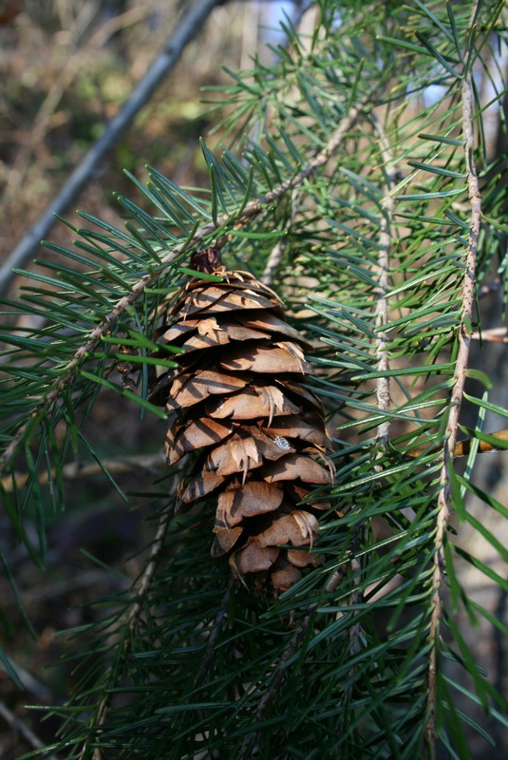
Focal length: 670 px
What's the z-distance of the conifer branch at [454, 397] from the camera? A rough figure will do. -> Approximately 14 centimeters
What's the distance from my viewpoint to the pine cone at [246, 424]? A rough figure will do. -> Approximately 16 centimeters
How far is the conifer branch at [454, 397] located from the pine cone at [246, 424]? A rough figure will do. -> Approximately 5 centimeters
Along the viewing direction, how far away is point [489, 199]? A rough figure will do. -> Approximately 21 centimeters
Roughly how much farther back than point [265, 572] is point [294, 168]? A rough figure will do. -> Approximately 5 centimeters
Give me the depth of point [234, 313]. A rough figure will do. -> Approximately 17 centimeters
